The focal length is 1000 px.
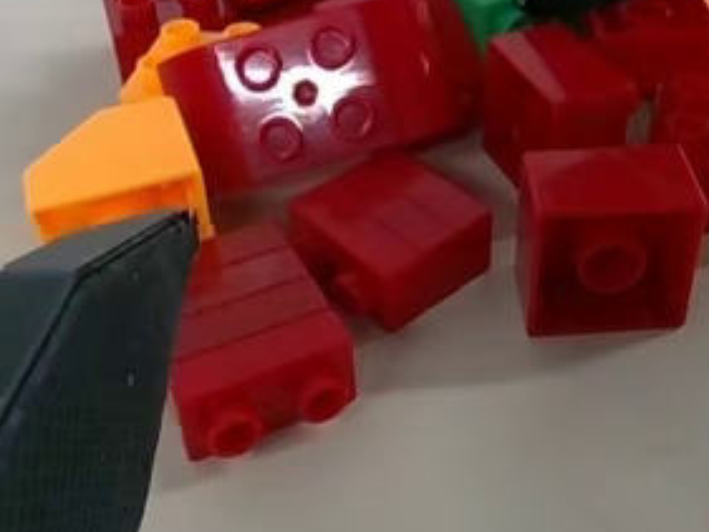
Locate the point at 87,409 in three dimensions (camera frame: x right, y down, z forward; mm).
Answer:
(-19, 10, 77)

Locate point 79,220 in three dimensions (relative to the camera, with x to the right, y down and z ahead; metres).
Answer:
(-0.046, -0.008, 0.175)

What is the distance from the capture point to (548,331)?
175 mm

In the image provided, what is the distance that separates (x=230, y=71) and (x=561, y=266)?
7.4 cm

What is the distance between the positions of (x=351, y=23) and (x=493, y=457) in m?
0.091

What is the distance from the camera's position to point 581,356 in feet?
0.563

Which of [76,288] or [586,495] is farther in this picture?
[586,495]

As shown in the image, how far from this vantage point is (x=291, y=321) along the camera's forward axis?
16.3 centimetres

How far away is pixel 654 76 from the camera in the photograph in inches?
8.12

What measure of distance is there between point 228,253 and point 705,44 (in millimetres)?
108

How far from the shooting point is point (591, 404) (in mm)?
164

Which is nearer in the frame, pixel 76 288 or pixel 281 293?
pixel 76 288

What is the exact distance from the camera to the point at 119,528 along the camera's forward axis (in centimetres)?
8.5

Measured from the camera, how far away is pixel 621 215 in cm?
15.9

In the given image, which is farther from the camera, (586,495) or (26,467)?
(586,495)

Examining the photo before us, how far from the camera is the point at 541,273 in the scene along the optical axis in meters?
0.168

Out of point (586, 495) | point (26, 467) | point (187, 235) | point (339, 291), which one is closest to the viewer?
point (26, 467)

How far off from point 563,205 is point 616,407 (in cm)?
3.5

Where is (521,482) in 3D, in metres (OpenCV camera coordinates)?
(0.026, 0.033, 0.153)

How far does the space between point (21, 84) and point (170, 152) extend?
90 millimetres

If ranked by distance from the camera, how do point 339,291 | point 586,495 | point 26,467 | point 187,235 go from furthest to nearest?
point 339,291 > point 586,495 > point 187,235 > point 26,467

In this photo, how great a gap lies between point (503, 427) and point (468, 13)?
0.093m

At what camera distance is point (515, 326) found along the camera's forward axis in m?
0.178
